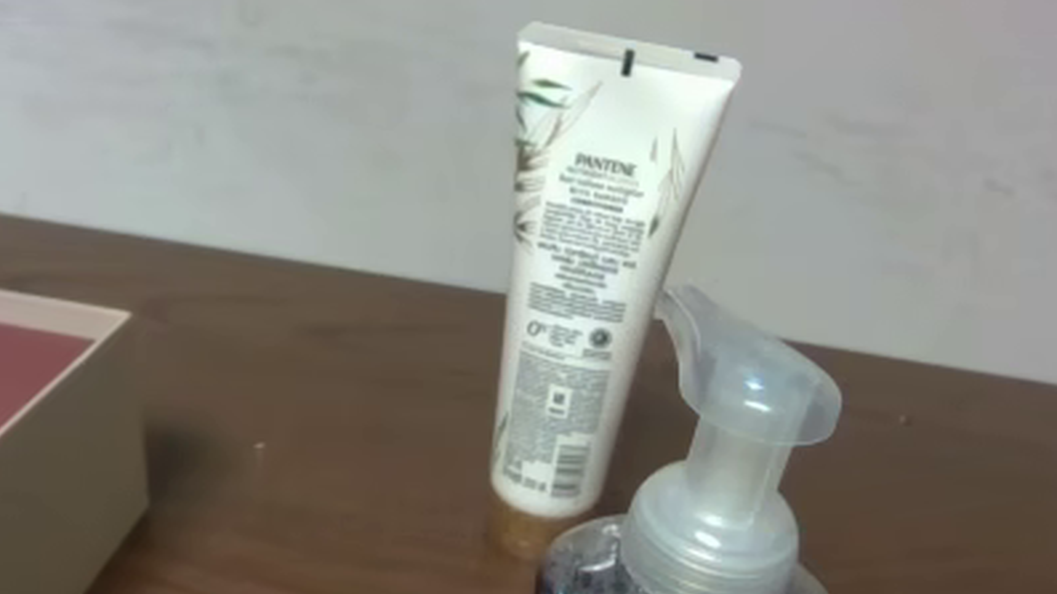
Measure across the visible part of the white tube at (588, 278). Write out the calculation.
True span: about 20.6 cm
Edge pixels: (540, 555), (631, 41)
Apparent span = sqrt((631 - 540)^2 + (555 - 41)^2) = 522 px
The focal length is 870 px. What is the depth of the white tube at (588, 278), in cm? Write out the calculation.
Distance from the camera = focal length * true span / apparent span = 870 * 20.6 / 522 = 34.3 cm
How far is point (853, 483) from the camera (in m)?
0.463
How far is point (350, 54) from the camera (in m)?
0.542
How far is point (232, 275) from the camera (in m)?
0.584
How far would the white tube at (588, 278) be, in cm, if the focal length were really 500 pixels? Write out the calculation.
Distance from the camera = focal length * true span / apparent span = 500 * 20.6 / 522 = 19.7 cm
